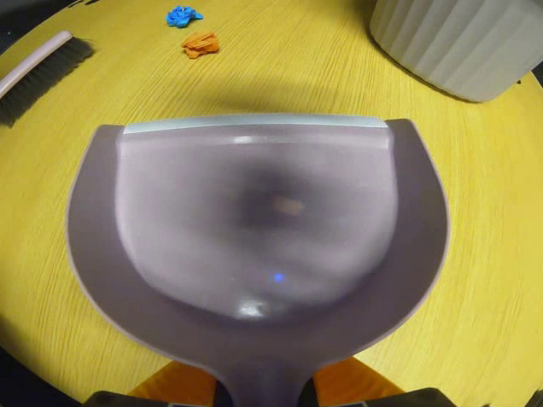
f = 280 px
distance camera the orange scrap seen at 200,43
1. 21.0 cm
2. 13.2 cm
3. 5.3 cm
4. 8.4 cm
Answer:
1.
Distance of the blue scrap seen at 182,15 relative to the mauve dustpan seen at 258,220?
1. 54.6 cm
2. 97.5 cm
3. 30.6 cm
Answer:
3.
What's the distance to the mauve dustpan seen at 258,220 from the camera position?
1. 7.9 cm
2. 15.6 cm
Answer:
2.
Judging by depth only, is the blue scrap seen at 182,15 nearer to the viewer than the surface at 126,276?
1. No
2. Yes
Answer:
1.
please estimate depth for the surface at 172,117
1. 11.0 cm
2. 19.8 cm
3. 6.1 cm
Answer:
2.
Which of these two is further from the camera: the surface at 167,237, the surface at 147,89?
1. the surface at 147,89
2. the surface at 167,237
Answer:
1.
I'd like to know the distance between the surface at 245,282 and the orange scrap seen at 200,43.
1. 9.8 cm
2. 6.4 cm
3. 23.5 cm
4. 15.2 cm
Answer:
3.
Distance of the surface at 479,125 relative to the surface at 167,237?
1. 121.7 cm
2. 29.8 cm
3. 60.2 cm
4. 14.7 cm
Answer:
2.
